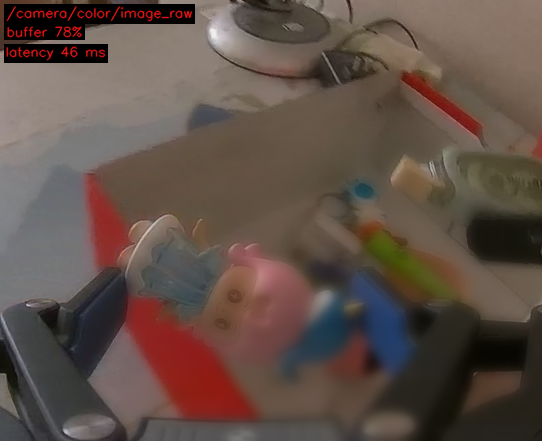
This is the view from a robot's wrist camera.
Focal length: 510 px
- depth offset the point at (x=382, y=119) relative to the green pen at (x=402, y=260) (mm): 75
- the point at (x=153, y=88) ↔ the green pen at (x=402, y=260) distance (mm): 320
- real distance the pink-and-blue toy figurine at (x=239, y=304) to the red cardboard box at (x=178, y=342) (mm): 109
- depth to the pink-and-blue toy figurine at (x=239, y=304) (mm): 138
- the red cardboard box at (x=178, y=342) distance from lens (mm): 234
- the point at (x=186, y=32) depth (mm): 612
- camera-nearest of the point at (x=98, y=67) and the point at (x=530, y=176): point at (x=530, y=176)
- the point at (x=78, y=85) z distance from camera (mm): 502
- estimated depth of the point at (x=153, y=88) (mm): 518
